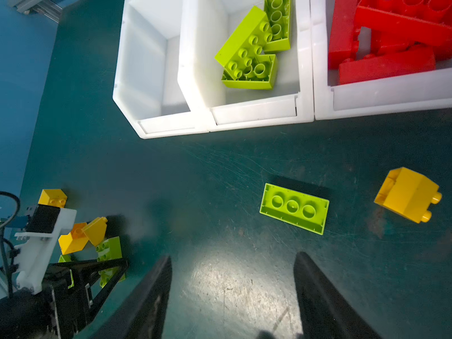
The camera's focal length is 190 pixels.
The fingertips will meet the green brick located at <279, 44> after a gripper-frame move of 59 millimeters right, 104 millimeters up and 194 millimeters forward.
The fingertips will meet the yellow lego located at <408, 192> after a gripper-frame move of 136 millimeters right, 4 millimeters up and 60 millimeters forward.
The forward offset of the green lego located at <298, 208> from the gripper's fingertips along the gripper's axis is 95 millimeters.
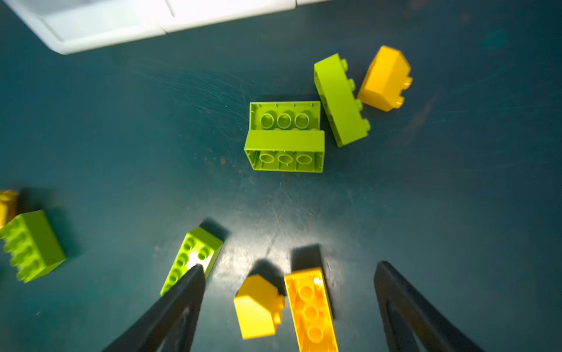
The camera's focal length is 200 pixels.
The fingertips will meet the yellow sloped lego located at <258, 301> after a gripper-frame move of 23 millimeters left, 77 millimeters down and 39 millimeters forward.
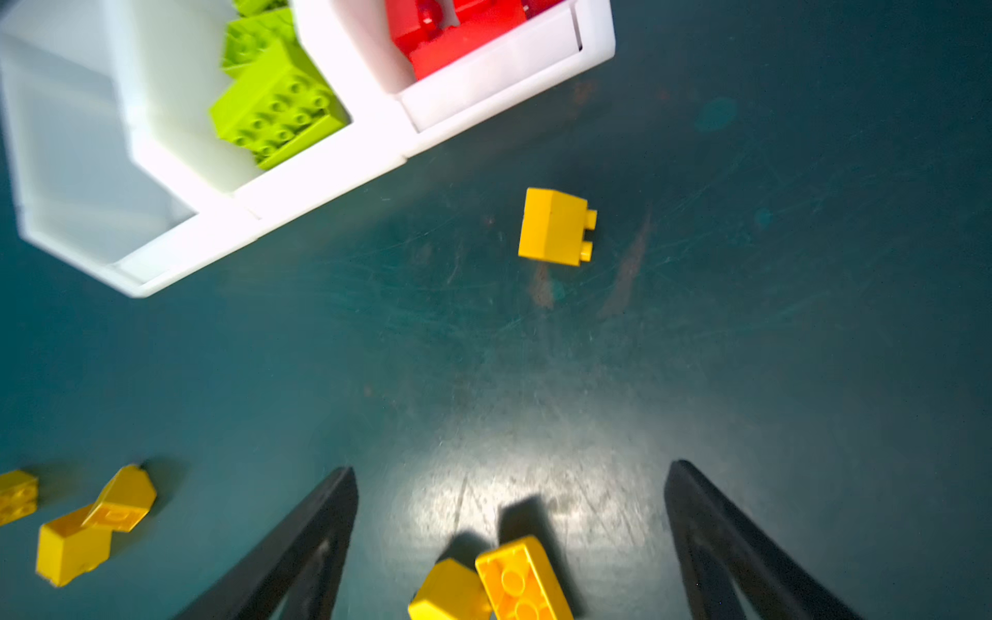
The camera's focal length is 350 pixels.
The fingertips will meet the small yellow lego located at <125, 500> after a gripper-frame move of 306 millimeters left, 176 millimeters down and 120 millimeters forward.
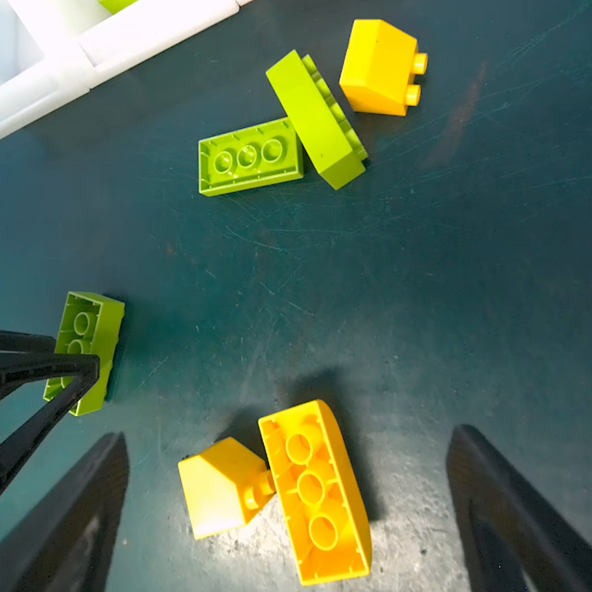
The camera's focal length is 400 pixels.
The fingertips will meet the larger yellow lego located at <385, 63> after a gripper-frame move of 51 millimeters right, 73 millimeters up and 147 millimeters forward.
